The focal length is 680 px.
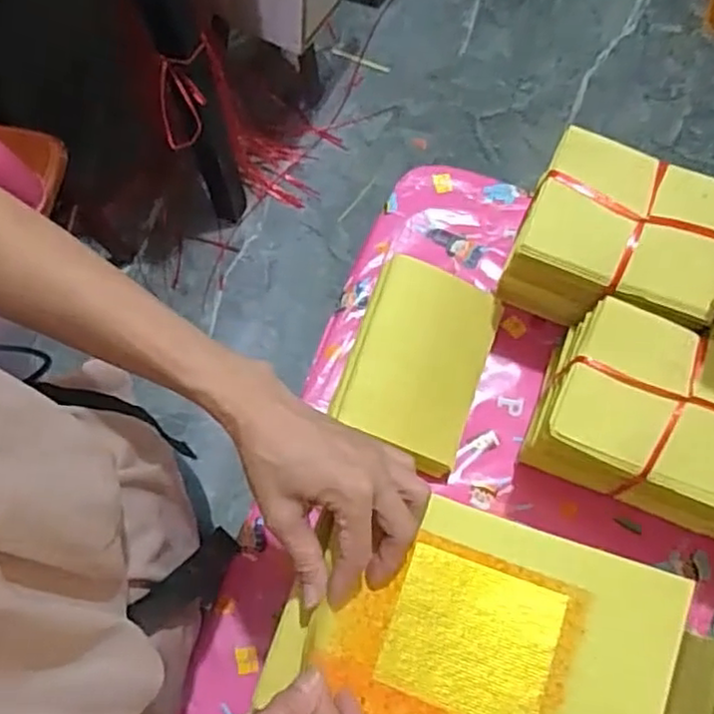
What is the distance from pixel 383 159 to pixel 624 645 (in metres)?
1.330

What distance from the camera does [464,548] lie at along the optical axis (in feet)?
1.444

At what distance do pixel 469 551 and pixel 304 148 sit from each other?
1.310 meters

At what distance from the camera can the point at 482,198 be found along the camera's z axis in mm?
704

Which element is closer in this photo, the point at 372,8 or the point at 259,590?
the point at 259,590

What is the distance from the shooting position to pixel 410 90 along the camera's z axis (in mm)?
1608

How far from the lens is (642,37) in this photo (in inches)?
64.47

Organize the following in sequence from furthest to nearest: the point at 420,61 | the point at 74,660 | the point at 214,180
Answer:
the point at 420,61 → the point at 214,180 → the point at 74,660

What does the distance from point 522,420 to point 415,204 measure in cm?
24.6

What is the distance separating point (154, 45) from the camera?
1.418m

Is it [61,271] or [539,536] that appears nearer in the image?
[61,271]

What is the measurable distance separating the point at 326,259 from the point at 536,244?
3.144 ft

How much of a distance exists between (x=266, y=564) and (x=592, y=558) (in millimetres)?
283

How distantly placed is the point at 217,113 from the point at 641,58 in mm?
1028

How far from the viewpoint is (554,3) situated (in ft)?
5.491

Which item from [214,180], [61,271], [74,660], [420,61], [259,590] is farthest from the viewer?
[420,61]

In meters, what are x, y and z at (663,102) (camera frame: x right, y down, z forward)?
(0.691, -0.573, 1.559)

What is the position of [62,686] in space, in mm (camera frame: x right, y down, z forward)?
(-125, 139, 279)

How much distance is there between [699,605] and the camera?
58.7 centimetres

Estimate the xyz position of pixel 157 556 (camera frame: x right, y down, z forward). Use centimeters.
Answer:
(-13.3, 13.3, 44.4)

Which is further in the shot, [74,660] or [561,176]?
[561,176]

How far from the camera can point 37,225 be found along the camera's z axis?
38.3 centimetres

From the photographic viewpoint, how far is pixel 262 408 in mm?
394
